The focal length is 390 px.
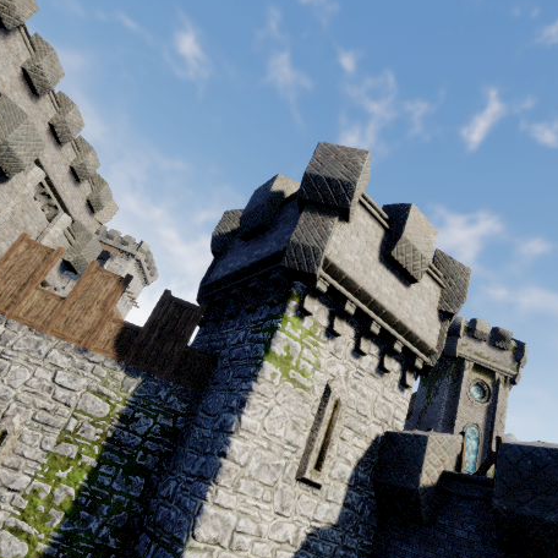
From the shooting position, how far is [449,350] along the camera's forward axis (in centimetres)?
3223

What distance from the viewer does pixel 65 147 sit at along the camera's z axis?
79.6ft

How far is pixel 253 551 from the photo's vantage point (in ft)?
23.3

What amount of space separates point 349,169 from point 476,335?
28.8 metres

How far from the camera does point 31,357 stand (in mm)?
9755

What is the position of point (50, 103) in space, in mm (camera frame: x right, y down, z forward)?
(-11305, -8688, 22162)

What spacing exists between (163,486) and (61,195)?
21832mm

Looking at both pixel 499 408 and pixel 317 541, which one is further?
pixel 499 408

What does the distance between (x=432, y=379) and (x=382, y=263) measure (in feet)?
92.3

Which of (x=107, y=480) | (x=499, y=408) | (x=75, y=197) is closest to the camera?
(x=107, y=480)

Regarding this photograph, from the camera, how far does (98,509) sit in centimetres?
838

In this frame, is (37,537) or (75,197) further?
(75,197)

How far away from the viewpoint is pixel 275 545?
24.2ft

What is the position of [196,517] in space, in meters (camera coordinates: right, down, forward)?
(-1.46, 4.29, 6.83)

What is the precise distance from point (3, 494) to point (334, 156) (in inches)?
416

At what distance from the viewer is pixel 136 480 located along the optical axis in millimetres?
8718

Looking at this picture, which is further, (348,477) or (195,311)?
(195,311)

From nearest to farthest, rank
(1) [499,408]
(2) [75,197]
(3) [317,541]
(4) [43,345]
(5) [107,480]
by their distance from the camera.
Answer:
(3) [317,541] < (5) [107,480] < (4) [43,345] < (2) [75,197] < (1) [499,408]

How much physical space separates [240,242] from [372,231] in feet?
14.6

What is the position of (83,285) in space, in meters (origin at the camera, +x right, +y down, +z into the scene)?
(-4.96, 0.24, 10.74)

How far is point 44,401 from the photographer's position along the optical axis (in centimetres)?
932

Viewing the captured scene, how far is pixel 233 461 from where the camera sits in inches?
287

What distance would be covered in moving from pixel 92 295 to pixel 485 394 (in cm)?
3188
